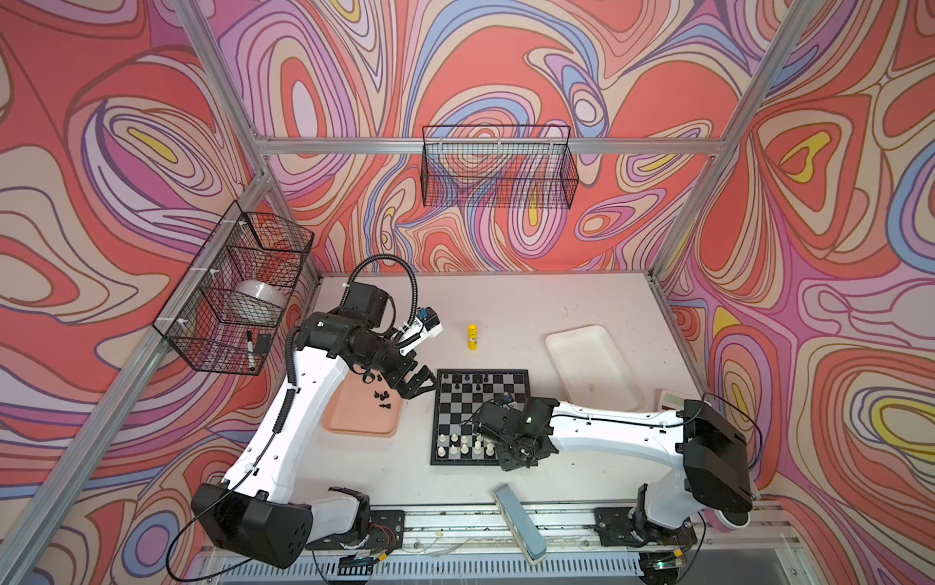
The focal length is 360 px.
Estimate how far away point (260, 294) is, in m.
0.746
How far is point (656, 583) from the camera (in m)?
0.710
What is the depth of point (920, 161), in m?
0.532
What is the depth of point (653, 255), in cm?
123.9
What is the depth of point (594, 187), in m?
1.046
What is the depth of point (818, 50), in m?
0.700
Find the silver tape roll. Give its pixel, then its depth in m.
(261, 291), 0.748 m
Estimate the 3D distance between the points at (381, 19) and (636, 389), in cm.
104.1
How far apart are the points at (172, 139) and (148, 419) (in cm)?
51.7
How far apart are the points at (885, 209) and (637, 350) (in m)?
0.575
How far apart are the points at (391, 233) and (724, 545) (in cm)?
114.4
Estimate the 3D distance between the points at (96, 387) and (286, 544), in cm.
40.5
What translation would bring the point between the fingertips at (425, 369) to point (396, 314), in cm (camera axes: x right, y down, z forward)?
-3.7, -11.3, -10.1
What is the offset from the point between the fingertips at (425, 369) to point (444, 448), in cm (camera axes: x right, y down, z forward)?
3.2, 20.1, 10.5
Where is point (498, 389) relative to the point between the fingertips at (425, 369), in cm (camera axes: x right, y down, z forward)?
16.7, 9.1, 22.4
